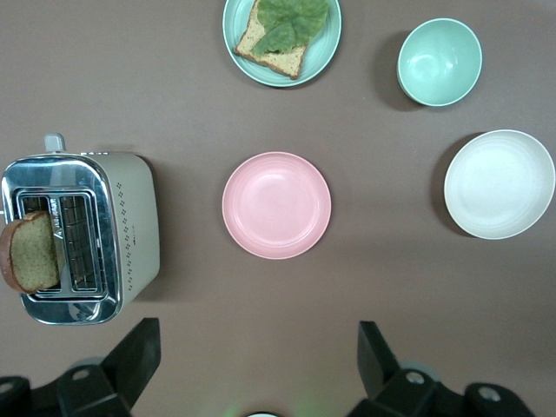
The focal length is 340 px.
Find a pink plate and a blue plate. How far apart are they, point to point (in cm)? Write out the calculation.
Pink plate: pixel (276, 204), depth: about 63.8 cm
Blue plate: pixel (319, 54), depth: about 58.0 cm
Difference across the image: about 26.9 cm
Depth difference = 63.8 - 58.0 = 5.8 cm
Distance = sqrt(difference across the image^2 + depth difference^2) = sqrt(26.9^2 + 5.8^2) = 27.5 cm
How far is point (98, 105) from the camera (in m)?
0.611
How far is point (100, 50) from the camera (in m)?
0.595
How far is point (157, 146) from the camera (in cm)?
62.3
